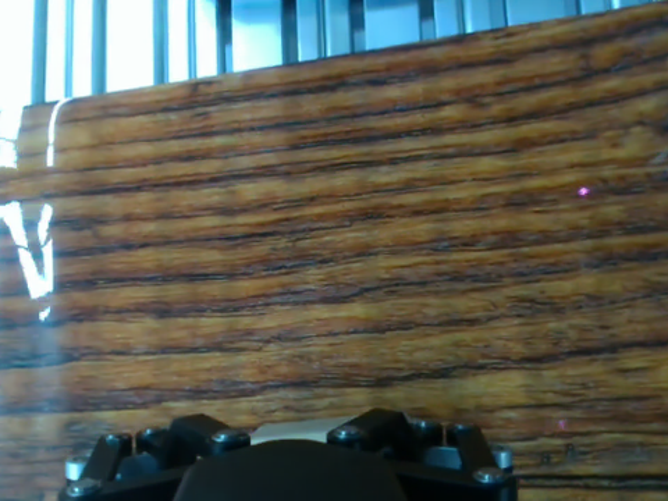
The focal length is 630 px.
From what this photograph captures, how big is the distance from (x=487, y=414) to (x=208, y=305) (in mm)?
162

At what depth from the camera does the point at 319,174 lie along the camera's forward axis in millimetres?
358

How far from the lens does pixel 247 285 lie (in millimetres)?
354

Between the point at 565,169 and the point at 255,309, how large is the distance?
0.18 meters

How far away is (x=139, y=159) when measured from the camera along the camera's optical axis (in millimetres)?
371

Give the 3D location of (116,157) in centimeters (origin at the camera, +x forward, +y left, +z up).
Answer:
(37.3, 13.1, 5.6)

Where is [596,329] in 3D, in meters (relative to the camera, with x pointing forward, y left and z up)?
(0.332, -0.134, -0.040)

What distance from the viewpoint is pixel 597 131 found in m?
0.34

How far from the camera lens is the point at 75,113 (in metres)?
0.38

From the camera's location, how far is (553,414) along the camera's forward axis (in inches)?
12.96

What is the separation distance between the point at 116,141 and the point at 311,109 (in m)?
0.12

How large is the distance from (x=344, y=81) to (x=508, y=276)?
0.14 metres

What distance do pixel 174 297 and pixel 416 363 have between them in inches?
5.56

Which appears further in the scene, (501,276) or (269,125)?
(269,125)

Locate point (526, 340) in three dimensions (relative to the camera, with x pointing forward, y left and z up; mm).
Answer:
(335, -100, -47)

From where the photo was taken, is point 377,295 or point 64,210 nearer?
point 377,295

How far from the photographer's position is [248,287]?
35.4cm

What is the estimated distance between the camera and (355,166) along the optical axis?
35.7 centimetres

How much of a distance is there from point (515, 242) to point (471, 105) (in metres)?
0.08

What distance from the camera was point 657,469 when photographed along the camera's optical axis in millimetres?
321

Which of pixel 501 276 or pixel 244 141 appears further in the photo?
pixel 244 141
